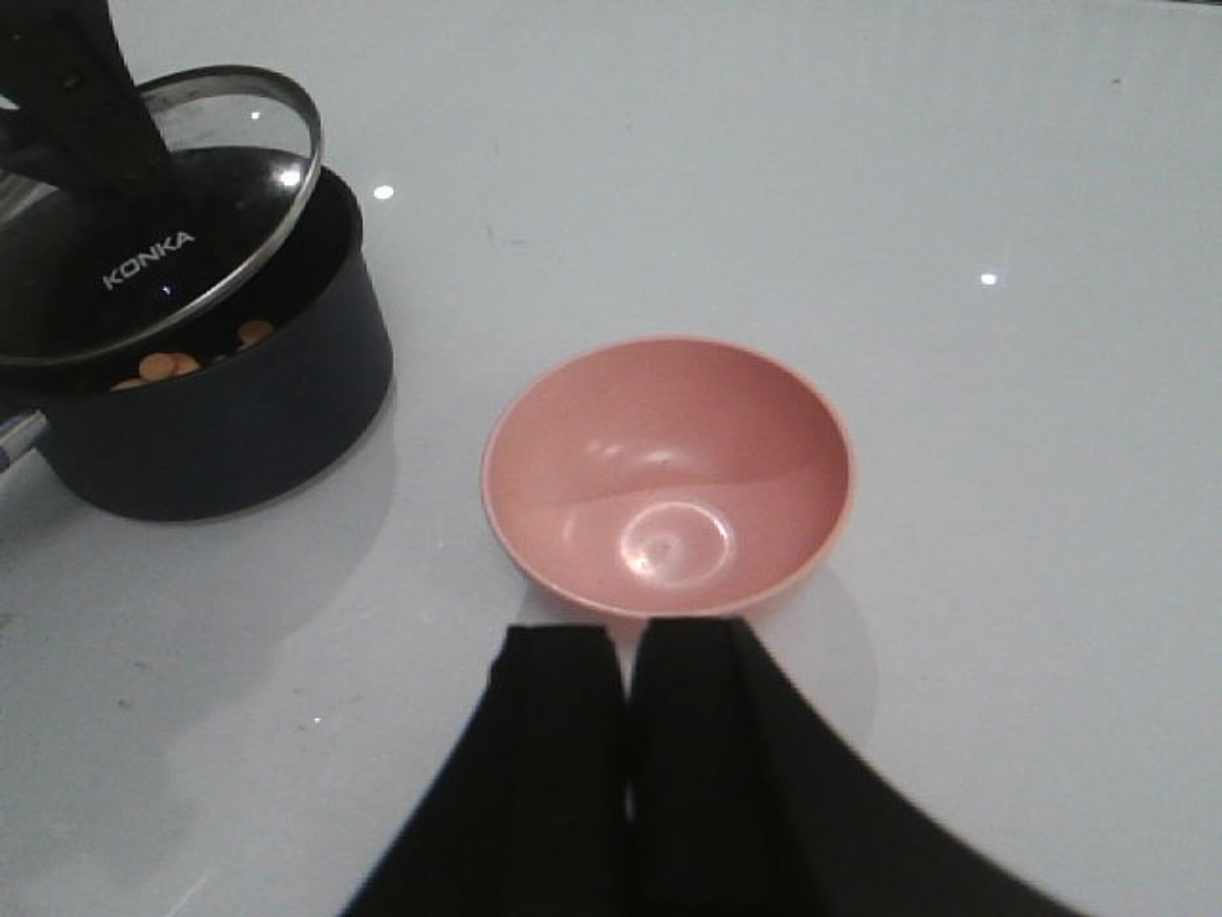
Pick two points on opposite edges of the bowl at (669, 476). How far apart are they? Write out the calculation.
Actual span: about 13.9 cm
Edge pixels: (481, 484), (853, 468)
Apparent span = sqrt((853 - 481)^2 + (484 - 468)^2) = 372 px
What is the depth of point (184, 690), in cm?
36.6
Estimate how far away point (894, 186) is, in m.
0.56
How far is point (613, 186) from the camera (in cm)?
58.4
